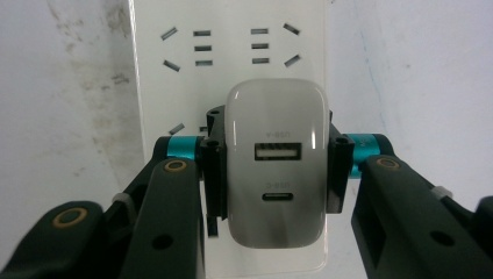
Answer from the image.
width across the white charger at x=276, y=120: 0.03 m
the white charger at x=276, y=120 length: 0.06 m
depth of the white charger at x=276, y=120: 0.08 m
